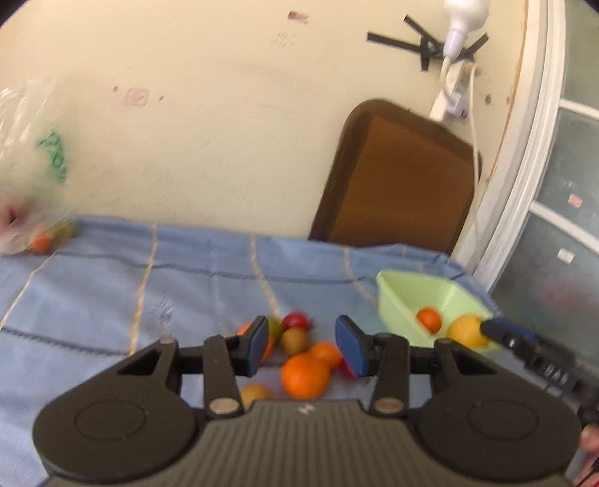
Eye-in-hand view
Between the surface at (279, 229) and the surface at (486, 327), the one lying at greater depth is the surface at (279, 229).
The surface at (174, 186) appears at a camera distance of 37.9 centimetres.
The surface at (353, 67) and the surface at (488, 325) are 40.5 centimetres apart.
The distance from the camera to the surface at (488, 325) is 21.3 centimetres.
